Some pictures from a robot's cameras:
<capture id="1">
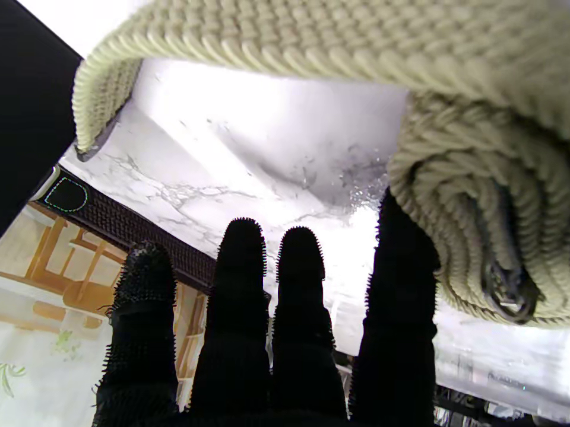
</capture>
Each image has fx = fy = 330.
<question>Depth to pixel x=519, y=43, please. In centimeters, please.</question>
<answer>5 cm</answer>
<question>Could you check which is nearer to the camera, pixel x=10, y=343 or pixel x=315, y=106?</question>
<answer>pixel x=315, y=106</answer>
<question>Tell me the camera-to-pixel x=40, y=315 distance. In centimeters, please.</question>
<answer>56 cm</answer>
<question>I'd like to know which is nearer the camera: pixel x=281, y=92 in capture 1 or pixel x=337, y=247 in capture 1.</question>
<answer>pixel x=281, y=92 in capture 1</answer>
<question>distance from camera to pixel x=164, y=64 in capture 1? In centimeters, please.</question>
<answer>12 cm</answer>
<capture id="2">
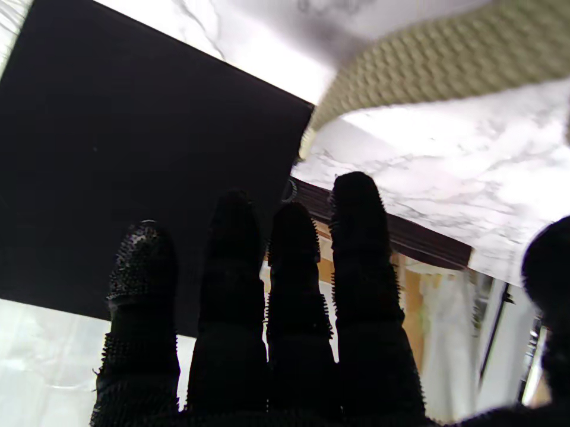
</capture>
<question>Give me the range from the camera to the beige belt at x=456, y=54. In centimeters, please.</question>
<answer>11 cm</answer>
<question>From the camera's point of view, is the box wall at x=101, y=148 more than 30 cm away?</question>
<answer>no</answer>
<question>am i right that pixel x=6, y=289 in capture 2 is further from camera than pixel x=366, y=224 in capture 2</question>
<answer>yes</answer>
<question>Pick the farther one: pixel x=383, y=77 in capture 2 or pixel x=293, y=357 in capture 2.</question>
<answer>pixel x=383, y=77 in capture 2</answer>
